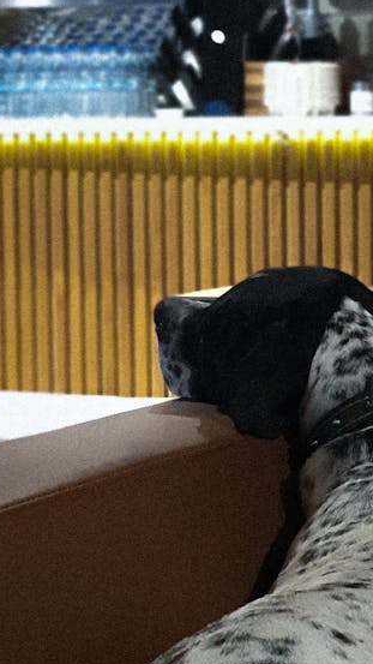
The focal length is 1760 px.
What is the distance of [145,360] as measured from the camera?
6.32 metres

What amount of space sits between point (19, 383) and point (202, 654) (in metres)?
5.03

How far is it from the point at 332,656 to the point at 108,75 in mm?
4902

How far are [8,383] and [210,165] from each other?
3.87 feet

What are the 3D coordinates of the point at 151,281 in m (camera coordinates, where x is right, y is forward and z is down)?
(-0.13, 6.34, -0.18)

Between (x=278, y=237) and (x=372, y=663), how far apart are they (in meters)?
4.53

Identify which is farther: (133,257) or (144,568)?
(133,257)

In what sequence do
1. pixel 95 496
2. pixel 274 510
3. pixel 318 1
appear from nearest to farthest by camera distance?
pixel 95 496 → pixel 274 510 → pixel 318 1

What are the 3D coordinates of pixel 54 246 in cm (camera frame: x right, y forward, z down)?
(-48, 647, -31)

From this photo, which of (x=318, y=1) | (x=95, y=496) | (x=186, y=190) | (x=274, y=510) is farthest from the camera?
(x=318, y=1)

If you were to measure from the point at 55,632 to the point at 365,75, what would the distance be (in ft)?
24.2

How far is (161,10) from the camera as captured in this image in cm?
667

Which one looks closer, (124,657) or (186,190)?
(124,657)

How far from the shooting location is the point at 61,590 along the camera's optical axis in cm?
177

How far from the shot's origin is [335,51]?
321 inches

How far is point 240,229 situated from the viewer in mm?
6171

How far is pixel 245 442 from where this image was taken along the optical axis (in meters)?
2.14

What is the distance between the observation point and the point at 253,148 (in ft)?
20.0

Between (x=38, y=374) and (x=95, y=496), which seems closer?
(x=95, y=496)

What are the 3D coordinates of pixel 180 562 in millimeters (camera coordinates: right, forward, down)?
(-7, 2004, 260)

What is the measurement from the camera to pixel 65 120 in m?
6.26

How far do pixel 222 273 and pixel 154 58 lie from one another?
818mm

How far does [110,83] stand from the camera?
20.8ft
